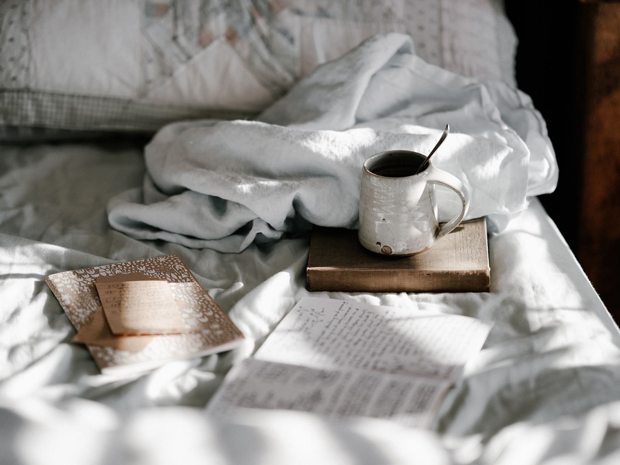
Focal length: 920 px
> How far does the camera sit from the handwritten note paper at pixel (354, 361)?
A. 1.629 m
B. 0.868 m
B
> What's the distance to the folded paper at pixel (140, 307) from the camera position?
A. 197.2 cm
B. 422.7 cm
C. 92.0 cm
C
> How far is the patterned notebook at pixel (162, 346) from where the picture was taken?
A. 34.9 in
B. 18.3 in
A
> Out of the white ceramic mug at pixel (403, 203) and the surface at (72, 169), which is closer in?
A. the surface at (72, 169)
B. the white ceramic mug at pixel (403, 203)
B
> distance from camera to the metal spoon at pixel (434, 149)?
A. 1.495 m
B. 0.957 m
B
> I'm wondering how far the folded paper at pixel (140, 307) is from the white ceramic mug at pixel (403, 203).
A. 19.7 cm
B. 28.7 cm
B
